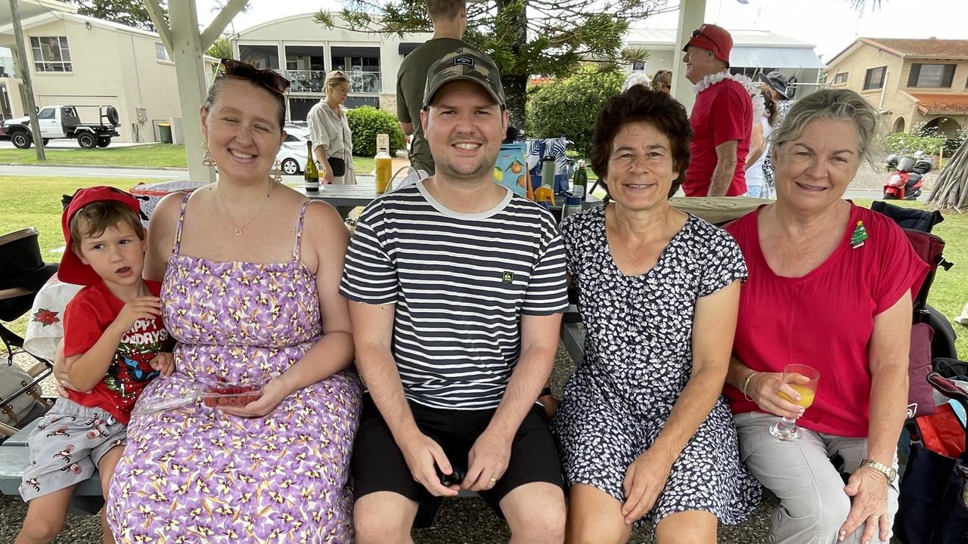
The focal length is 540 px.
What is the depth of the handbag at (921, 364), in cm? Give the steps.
Edge pixels: (923, 322), (921, 415)
Real size ≈ 33.0 cm
Apparent size = √((923 − 921)² + (415 − 322)²) = 93 px
Depth = focal length × real size ÷ apparent size = 540 × 33.0 ÷ 93 = 191.6 cm
